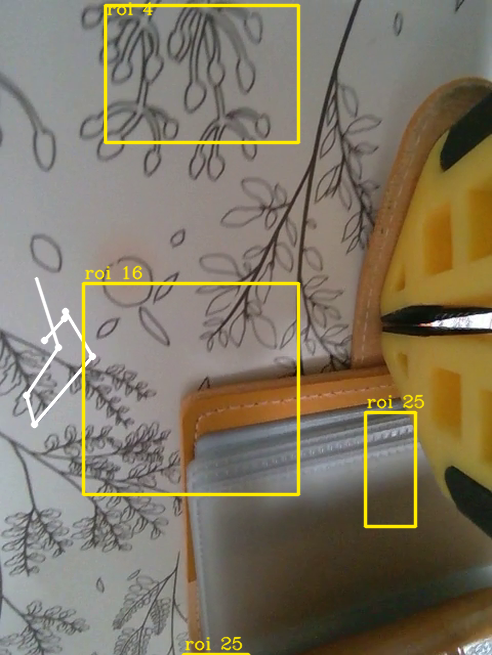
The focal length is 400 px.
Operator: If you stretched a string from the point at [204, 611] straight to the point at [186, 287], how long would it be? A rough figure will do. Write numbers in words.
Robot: three inches
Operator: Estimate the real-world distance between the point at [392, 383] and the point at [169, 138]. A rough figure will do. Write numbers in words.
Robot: three inches
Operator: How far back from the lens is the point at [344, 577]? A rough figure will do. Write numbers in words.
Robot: four inches
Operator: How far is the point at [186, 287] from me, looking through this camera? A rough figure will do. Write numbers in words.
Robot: three inches
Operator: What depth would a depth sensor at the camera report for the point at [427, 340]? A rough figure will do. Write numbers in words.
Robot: three inches
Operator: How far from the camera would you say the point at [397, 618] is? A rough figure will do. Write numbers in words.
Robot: four inches
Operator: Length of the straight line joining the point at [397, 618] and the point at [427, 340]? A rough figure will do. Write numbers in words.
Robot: three inches
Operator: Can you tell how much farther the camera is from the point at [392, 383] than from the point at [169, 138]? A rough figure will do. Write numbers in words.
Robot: one inch
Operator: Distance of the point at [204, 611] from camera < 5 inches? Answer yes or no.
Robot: yes
